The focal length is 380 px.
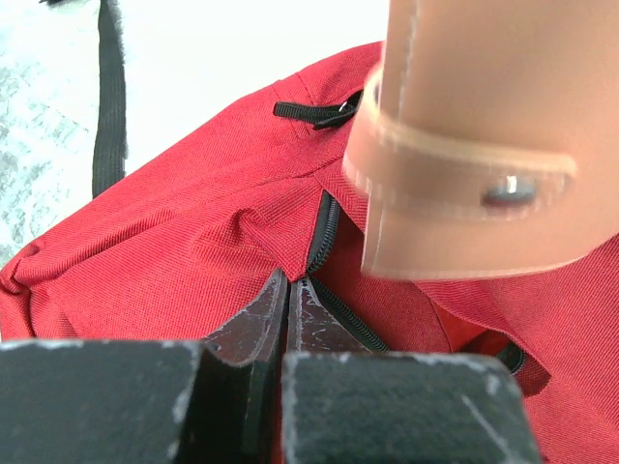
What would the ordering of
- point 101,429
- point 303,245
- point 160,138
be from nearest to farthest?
point 101,429 < point 303,245 < point 160,138

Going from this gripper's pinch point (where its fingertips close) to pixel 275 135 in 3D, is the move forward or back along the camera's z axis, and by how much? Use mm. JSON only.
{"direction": "forward", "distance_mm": 73}

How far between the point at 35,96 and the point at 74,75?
0.137 feet

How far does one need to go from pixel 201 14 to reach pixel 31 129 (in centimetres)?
19.7

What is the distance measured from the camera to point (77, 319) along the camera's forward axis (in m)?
0.18

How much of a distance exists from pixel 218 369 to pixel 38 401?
16 mm

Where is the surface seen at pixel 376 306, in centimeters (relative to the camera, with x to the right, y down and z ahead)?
(3.6, 3.8, 19.8)

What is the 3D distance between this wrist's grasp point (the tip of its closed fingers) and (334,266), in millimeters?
49

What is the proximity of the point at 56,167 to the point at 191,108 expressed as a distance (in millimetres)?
134

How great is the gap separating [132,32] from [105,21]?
33 mm

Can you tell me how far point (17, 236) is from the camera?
325 millimetres

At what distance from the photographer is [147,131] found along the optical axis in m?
0.34

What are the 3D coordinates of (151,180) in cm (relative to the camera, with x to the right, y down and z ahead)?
(-9.2, -3.2, 22.0)

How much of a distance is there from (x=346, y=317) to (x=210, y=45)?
31.2 cm

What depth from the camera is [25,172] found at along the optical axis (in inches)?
13.40

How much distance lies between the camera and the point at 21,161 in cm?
34.3

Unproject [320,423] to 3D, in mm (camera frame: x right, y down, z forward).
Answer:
(1, 15, 30)

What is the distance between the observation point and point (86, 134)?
0.35 metres

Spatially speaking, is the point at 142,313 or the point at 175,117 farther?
the point at 175,117

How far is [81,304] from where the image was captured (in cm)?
17.9

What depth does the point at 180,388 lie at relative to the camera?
32 mm

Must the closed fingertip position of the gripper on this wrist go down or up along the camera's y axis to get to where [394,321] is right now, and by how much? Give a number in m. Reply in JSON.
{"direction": "down", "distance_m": 0.028}

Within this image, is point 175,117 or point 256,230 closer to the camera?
point 256,230

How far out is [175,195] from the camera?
20.7 cm

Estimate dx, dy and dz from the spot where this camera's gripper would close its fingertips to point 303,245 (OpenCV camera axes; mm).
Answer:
(4, -14, 1)

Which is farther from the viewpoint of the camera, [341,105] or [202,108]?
[202,108]

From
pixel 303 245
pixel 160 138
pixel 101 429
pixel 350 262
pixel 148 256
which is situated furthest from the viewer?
pixel 160 138
